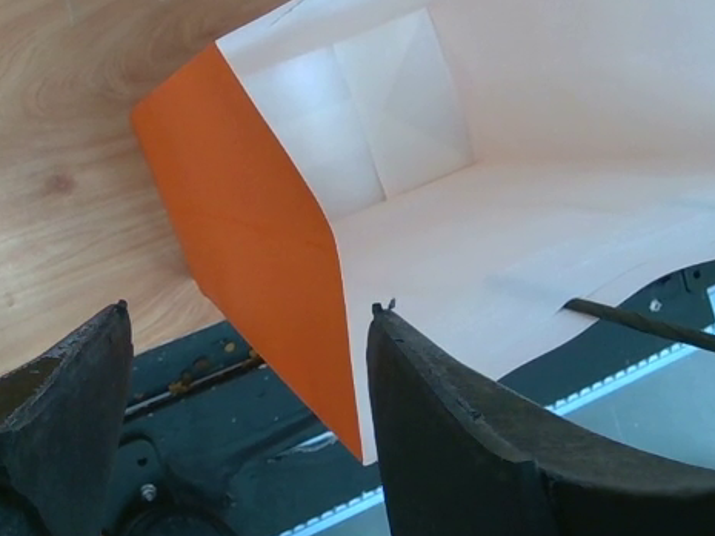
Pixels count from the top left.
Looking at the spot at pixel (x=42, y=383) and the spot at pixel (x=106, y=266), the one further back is the spot at pixel (x=106, y=266).
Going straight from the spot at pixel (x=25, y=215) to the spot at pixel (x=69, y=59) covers 10 cm.
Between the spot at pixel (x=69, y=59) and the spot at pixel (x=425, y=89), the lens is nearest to the spot at pixel (x=69, y=59).
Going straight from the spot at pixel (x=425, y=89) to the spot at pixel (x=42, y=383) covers 39 cm.
